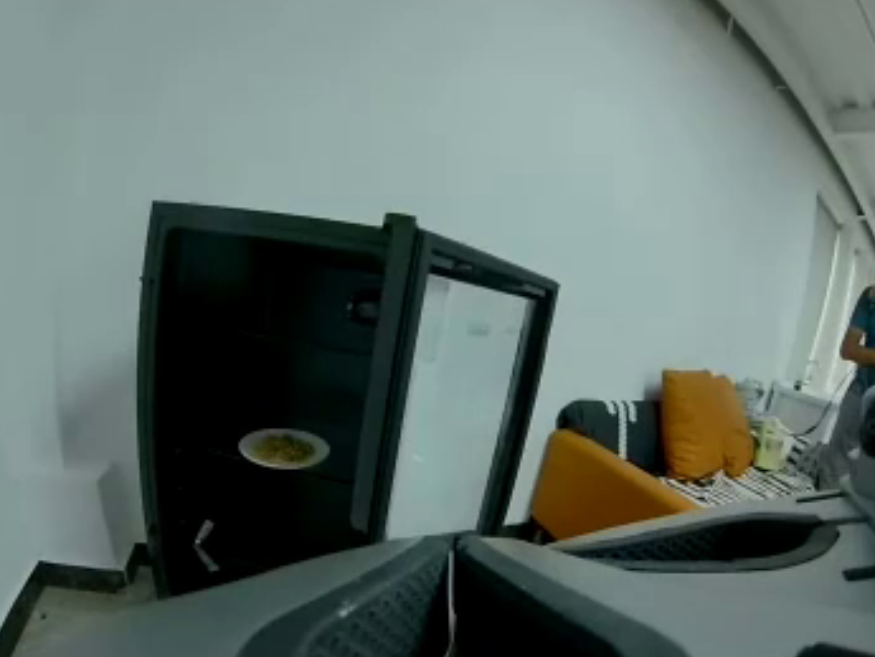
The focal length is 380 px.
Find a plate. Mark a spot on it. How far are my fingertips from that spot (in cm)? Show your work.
Where the fingertips would meet: pixel (479, 532), depth ≈ 11.0 cm
Plate: pixel (244, 445), depth ≈ 61.0 cm
Ahead = object depth - fingertip depth = 61.0 - 11.0 = 50.0 cm
Right of the fingertips ≈ -37.1 cm
Down from the fingertips ≈ 10.1 cm
Distance = √(ahead² + right² + down²) = √(50.0² + (-37.1)² + 10.1²) = 63.1 cm
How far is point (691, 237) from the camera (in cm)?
158.3
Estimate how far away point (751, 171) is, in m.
1.767
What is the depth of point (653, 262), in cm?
149.3
